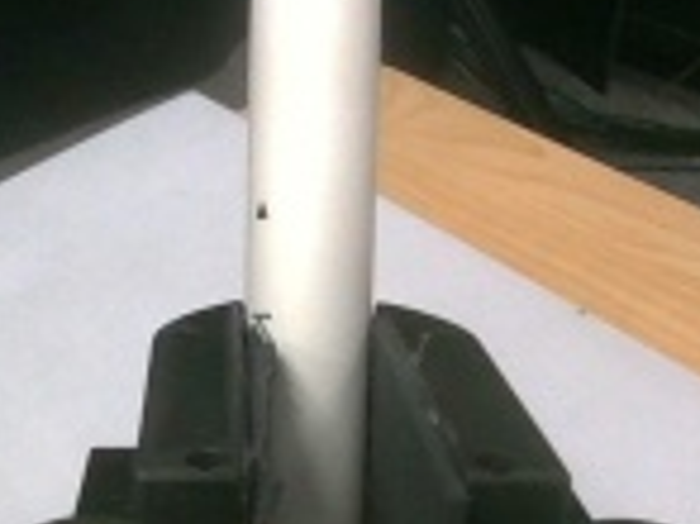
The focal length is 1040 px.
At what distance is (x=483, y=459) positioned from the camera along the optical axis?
76 millimetres

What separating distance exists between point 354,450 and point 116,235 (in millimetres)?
287

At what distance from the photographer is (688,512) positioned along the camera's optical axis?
0.901 ft

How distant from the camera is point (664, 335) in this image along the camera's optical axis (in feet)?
1.168

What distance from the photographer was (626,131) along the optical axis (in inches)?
58.54

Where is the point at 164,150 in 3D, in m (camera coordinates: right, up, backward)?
(-0.075, 0.044, -0.410)

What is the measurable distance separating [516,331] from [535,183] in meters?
0.111

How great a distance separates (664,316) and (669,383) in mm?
56

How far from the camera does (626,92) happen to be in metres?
1.563

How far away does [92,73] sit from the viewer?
4.451 ft

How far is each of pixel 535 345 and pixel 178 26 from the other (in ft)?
3.834

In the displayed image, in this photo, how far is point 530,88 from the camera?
1418 mm

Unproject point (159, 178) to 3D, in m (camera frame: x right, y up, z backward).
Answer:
(-0.074, 0.032, -0.395)

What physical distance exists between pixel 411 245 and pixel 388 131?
4.31 inches

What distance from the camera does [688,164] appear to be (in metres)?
1.524

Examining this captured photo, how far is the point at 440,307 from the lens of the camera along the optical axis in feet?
1.106

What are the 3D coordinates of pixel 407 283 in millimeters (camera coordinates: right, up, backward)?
(18, -8, -347)
